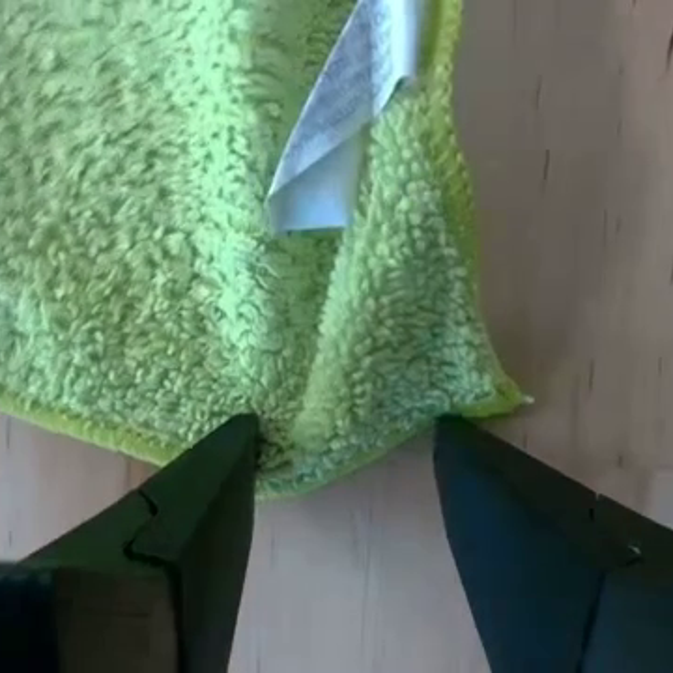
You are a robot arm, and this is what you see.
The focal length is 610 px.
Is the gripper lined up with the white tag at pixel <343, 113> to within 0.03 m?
nope
